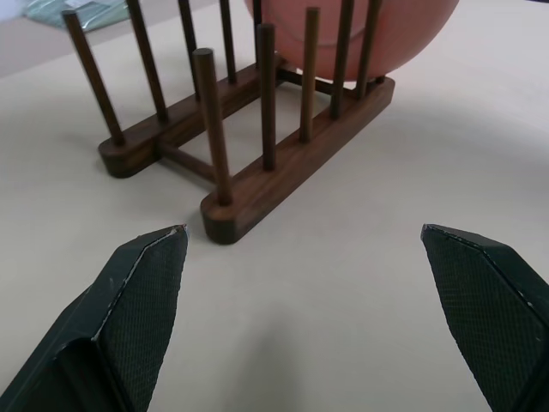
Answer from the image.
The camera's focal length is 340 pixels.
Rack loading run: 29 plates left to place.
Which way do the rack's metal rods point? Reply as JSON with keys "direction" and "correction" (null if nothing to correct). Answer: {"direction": "upward", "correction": "the rods look wooden, not metal"}
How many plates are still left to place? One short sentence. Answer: There are 29 plates left to place.
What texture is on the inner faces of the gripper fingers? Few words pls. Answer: fine grid-like texture
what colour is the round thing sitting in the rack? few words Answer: pinkish red
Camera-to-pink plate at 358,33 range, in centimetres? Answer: approx. 23.7 centimetres
